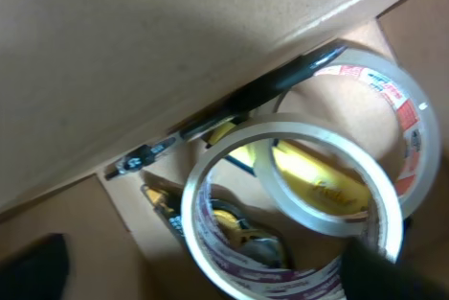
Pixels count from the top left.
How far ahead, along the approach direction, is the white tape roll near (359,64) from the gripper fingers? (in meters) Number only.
0.086
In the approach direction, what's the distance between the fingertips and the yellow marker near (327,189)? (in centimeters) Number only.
6.5
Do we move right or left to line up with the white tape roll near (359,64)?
right
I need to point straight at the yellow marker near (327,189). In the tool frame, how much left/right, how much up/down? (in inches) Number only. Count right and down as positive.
(2.6, 0.9)
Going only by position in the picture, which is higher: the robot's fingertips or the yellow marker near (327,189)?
the yellow marker near (327,189)
